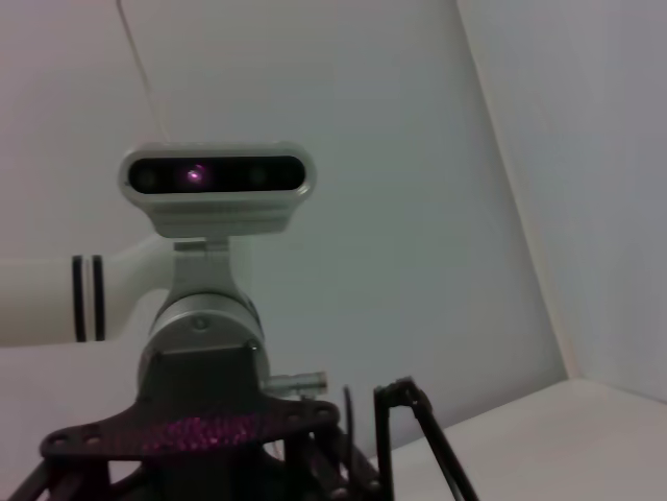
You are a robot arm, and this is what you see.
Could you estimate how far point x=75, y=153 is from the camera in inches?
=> 26.8 inches.
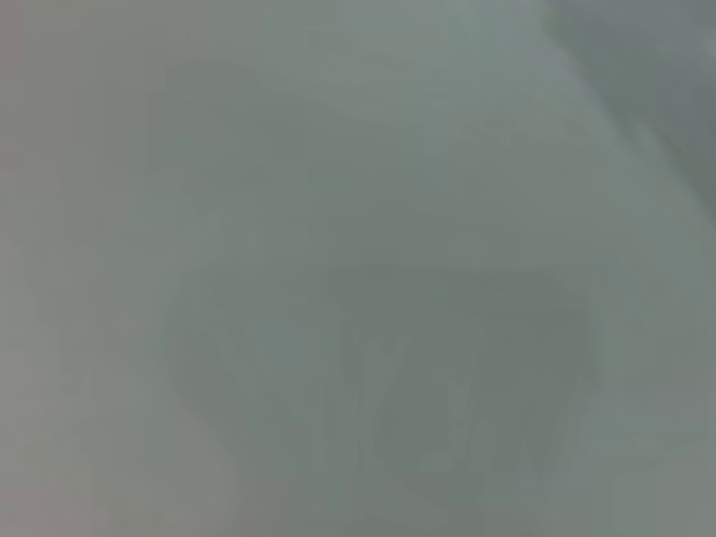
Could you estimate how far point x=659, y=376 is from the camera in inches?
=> 12.7 inches.
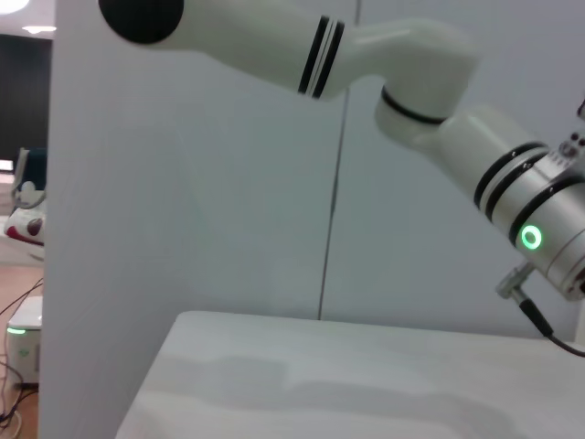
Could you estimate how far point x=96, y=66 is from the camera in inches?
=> 28.5 inches.
